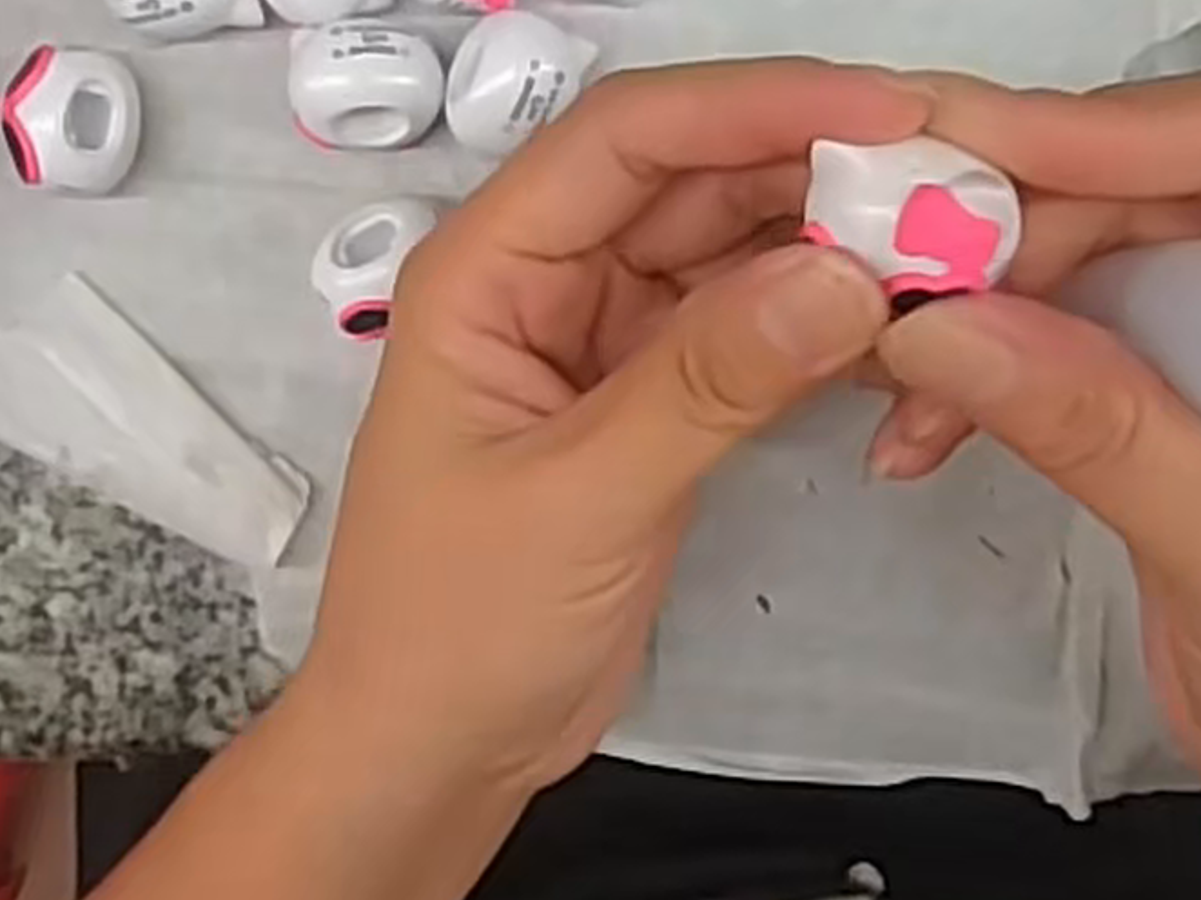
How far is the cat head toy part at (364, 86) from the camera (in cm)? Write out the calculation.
Edge pixels: (286, 84), (443, 84)
Actual span ≈ 2.7 cm
Apparent span = 443 - 286 = 157 px
Focal length ≈ 1450 px
Distance = focal length · actual span / apparent span = 1450 · 2.7 / 157 = 24.9 cm
